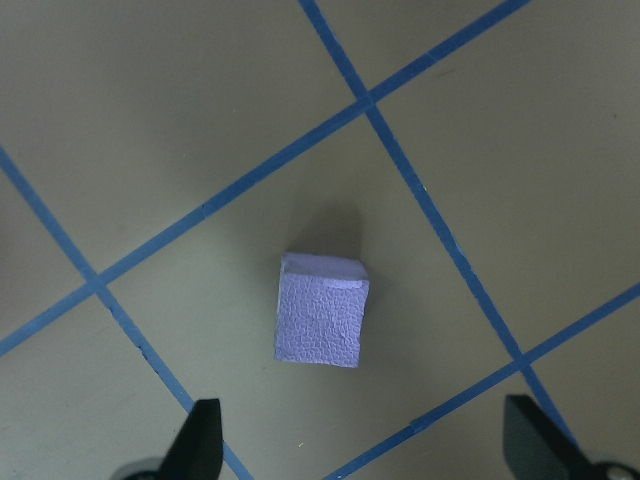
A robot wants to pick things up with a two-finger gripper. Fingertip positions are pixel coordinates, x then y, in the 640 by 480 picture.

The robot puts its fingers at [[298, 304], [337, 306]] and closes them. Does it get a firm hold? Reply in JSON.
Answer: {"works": false, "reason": "too_narrow"}

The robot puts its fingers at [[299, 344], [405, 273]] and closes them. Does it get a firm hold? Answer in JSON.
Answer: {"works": false, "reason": "finger_hits_object"}

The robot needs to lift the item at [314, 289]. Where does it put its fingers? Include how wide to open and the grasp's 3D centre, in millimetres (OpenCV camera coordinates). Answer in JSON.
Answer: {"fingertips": [[263, 300], [372, 311]], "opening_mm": 76, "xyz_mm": [-5, 47, 319]}

